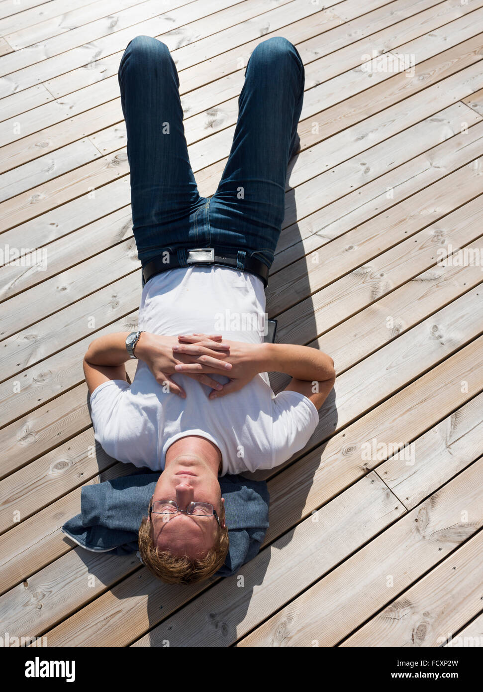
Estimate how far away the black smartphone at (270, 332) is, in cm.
190.3
